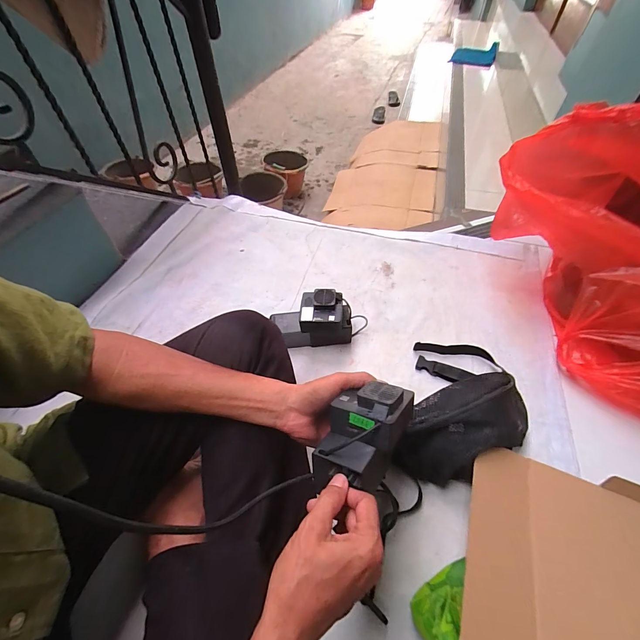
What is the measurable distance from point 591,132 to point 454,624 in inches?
30.57

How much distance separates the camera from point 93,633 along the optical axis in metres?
0.359

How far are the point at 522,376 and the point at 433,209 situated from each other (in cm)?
127.9

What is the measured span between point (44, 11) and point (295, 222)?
62.0cm

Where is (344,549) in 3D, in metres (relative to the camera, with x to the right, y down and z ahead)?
(0.019, 0.177, 0.242)

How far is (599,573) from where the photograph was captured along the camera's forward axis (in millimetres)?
356

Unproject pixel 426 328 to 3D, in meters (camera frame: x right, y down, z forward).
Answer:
(0.220, 0.017, 0.651)

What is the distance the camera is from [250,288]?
2.353ft

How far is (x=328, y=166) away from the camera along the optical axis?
234.6 cm

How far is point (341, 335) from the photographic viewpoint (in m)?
0.602

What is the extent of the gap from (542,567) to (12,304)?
59.8 centimetres

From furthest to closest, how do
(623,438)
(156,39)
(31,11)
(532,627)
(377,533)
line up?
(156,39), (31,11), (623,438), (532,627), (377,533)

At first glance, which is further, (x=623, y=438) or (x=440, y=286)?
(x=440, y=286)

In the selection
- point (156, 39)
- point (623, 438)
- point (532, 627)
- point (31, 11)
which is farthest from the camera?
point (156, 39)

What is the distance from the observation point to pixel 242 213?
91.5 centimetres

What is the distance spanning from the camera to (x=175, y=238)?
0.848 m

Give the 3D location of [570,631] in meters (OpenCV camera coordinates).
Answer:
(0.255, 0.317, 0.320)

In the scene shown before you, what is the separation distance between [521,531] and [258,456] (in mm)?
331

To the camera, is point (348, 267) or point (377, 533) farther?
point (348, 267)

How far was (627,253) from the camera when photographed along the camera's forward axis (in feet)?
1.755

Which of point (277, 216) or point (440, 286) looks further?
point (277, 216)

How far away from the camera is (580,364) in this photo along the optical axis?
0.573 meters

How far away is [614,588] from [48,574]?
0.564 m
